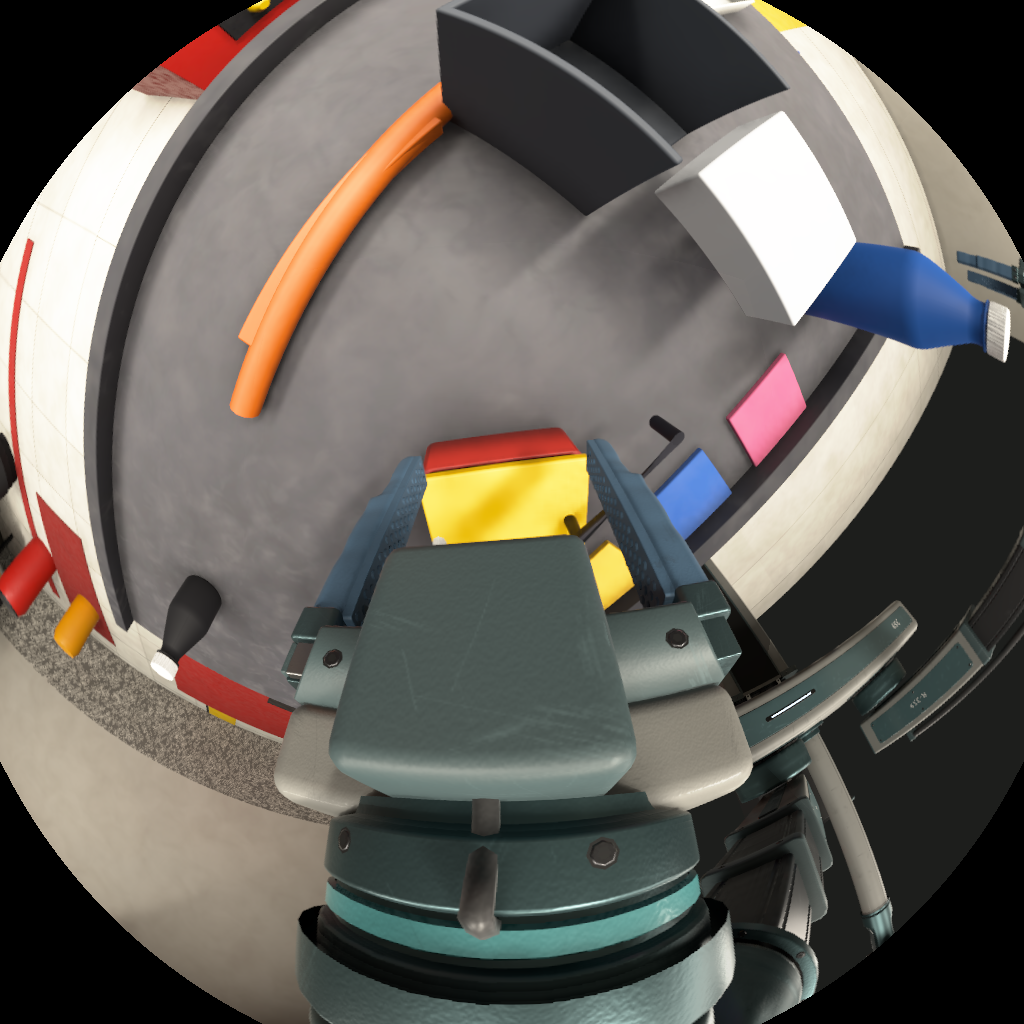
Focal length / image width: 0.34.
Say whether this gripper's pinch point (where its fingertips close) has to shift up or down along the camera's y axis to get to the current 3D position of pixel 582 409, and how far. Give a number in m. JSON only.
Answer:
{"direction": "up", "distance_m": 0.056}

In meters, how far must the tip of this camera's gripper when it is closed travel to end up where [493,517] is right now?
0.067

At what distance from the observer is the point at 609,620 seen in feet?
0.204

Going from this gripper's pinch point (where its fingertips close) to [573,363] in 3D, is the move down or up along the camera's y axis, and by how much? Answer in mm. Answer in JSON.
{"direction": "up", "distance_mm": 86}

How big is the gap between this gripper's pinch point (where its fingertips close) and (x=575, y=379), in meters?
0.120

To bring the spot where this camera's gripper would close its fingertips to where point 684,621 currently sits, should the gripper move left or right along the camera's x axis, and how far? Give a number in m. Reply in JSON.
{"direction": "right", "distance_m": 0.037}

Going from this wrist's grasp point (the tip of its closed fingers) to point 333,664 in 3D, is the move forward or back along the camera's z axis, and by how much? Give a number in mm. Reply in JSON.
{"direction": "back", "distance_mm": 110}

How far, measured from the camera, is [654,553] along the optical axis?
9.1cm

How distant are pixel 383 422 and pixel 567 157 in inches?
8.70

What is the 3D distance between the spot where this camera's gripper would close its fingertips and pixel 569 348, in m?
0.123

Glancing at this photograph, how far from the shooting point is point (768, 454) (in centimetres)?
29.7

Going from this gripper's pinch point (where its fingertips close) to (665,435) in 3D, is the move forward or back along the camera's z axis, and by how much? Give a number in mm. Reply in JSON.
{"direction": "forward", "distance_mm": 27}

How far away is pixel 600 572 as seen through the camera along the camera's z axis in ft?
1.152

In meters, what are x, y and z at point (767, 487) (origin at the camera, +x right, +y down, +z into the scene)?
(0.271, -0.026, 0.293)

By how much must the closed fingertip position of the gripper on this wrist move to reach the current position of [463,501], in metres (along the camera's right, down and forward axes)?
(-0.027, 0.018, 0.050)

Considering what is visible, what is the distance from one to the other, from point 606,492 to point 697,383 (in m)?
0.204

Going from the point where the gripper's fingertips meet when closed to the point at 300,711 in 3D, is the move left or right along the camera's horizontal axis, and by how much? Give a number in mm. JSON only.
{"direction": "left", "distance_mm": 35}

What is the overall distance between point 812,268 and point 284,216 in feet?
1.118

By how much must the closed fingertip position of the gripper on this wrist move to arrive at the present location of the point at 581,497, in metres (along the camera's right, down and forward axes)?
(0.050, 0.015, 0.061)

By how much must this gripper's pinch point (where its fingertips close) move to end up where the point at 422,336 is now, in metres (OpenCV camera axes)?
(-0.059, -0.097, 0.045)
